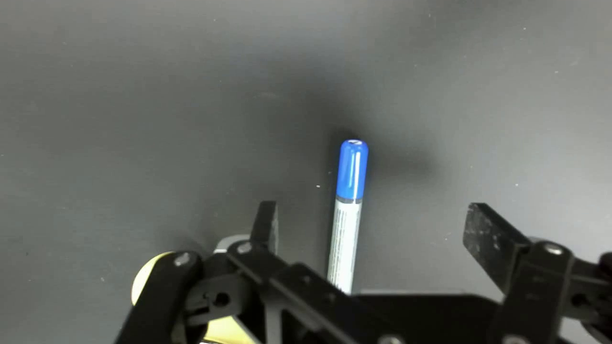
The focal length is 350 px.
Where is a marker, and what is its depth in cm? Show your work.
Pixel: (354, 148)
Edge pixels: (334, 214), (360, 217)
Size in pixels = √((360 - 334)² + (217 - 214)²) = 26 px
Physical size ≈ 1.8 cm
Depth = focal length × physical size / size in pixels = 350 × 1.8 / 26 = 24.2 cm
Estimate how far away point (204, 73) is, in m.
0.23
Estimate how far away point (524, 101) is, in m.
0.21
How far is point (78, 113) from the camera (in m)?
0.24
